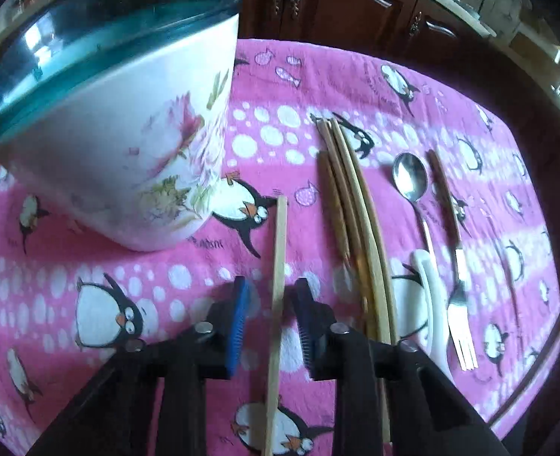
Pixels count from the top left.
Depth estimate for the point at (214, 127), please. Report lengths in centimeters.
8 centimeters

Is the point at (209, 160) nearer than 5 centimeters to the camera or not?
no

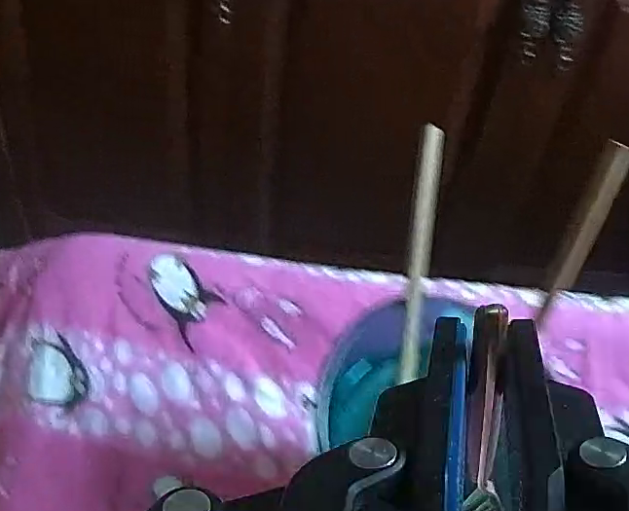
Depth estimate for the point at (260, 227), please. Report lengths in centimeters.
97 centimeters

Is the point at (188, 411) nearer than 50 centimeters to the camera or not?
yes

